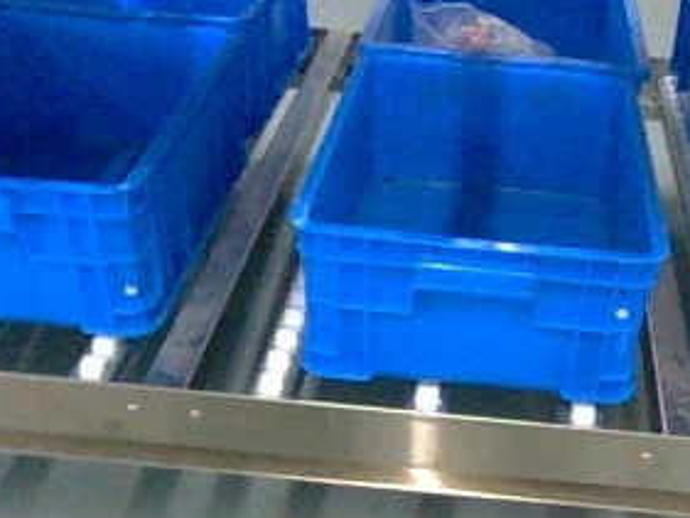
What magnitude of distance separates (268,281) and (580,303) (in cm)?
39.3

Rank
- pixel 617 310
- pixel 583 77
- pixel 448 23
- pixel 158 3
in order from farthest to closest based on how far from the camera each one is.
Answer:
pixel 158 3
pixel 448 23
pixel 583 77
pixel 617 310

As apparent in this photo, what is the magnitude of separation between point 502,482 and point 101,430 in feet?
1.218

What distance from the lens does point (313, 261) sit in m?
0.864

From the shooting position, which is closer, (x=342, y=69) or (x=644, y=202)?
(x=644, y=202)

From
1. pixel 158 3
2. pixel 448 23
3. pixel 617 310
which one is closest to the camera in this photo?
pixel 617 310

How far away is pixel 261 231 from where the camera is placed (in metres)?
1.146

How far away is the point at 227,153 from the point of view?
120.7 centimetres

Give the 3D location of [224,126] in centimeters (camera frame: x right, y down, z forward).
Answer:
(-13.5, -14.9, 119.1)

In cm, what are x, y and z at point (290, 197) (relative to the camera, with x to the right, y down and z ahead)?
(-6.5, -7.4, 128.2)

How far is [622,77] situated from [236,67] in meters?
0.455

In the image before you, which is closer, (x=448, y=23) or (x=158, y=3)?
(x=448, y=23)

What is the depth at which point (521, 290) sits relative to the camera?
2.734ft

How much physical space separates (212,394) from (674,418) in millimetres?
416

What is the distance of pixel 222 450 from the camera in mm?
921

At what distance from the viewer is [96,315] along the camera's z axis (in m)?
0.978

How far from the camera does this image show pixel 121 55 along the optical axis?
129.0 cm

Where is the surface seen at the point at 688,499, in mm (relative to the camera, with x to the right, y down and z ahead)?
(320, 224, 868)

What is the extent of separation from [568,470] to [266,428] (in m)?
0.278

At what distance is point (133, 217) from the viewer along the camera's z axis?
0.926 meters

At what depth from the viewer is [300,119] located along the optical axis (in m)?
1.380

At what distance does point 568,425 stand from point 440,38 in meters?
0.700
